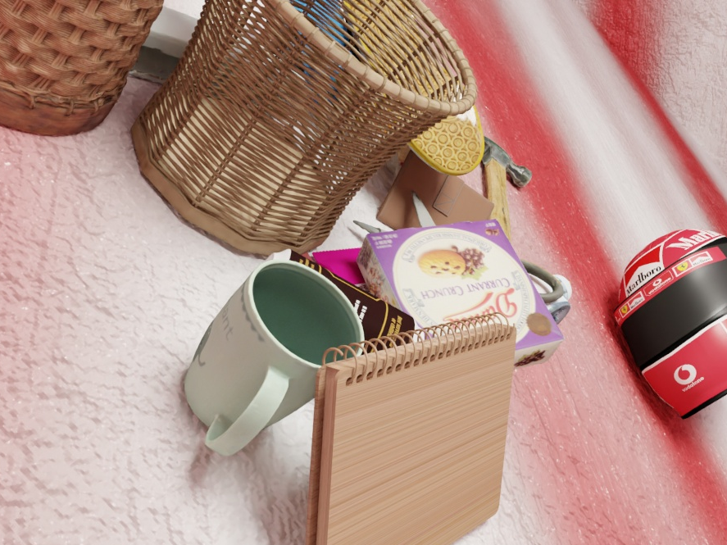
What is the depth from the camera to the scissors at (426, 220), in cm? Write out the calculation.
Edges: (354, 220), (557, 301)
Real span parallel to the image plane ≈ 21.3 cm
Span in pixels = √((557 - 354)² + (301 - 220)²) = 219 px
Focal length ≈ 750 px
Depth = focal length · real span / span in pixels = 750 · 21.3 / 219 = 72.9 cm
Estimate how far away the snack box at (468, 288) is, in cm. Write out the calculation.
Edges: (358, 254), (561, 333)
Real span parallel to the image plane ≈ 19.7 cm
Span in pixels = √((561 - 358)² + (333 - 254)²) = 218 px
Depth = focal length · real span / span in pixels = 750 · 19.7 / 218 = 67.8 cm
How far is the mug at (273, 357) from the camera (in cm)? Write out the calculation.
Edges: (338, 289), (205, 442)
Real span parallel to the image plane ≈ 12.8 cm
Span in pixels = √((338 - 205)² + (442 - 289)²) = 203 px
Depth = focal length · real span / span in pixels = 750 · 12.8 / 203 = 47.3 cm
